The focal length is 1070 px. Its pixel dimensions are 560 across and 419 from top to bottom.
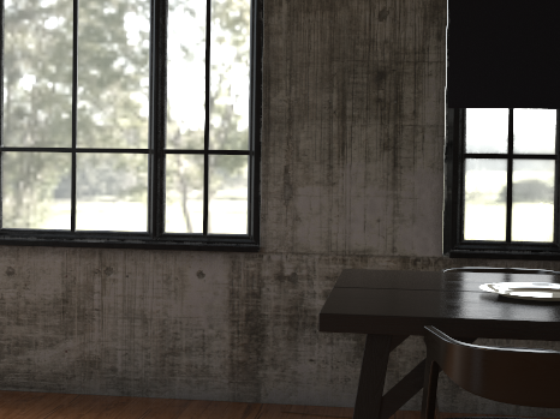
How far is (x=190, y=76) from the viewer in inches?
271

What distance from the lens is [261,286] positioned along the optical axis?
678 centimetres

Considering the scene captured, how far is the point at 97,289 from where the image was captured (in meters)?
6.90

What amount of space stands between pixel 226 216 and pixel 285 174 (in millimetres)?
491

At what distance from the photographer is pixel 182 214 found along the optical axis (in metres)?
6.92

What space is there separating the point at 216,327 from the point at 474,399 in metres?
1.66

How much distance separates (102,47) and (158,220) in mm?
1193

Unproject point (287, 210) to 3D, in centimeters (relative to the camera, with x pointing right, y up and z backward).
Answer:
(5, -1, -674)

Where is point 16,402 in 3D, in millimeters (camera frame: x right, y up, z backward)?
(-1659, -1215, -6670)

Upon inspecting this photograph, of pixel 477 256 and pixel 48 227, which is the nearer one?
pixel 477 256

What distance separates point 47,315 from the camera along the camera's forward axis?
6953 mm

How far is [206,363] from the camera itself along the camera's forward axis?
6843 mm

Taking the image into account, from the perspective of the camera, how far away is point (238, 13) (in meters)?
6.82

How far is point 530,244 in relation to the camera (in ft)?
21.9

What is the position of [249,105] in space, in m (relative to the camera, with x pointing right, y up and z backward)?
(-0.20, 0.67, -6.84)

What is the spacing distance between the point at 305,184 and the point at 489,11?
1.55 meters

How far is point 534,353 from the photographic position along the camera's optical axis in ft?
10.7

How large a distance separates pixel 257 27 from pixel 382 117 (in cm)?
99

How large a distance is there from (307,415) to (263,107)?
6.34 feet
